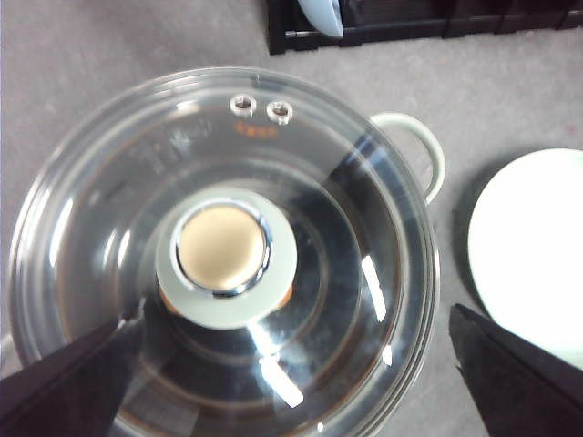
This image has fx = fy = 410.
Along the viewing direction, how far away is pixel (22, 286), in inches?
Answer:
about 9.1 in
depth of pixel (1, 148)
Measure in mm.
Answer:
about 391 mm
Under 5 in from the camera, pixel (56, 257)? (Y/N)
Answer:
N
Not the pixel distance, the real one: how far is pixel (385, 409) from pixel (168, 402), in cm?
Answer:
about 16.5 cm
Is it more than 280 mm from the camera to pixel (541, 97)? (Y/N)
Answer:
Y
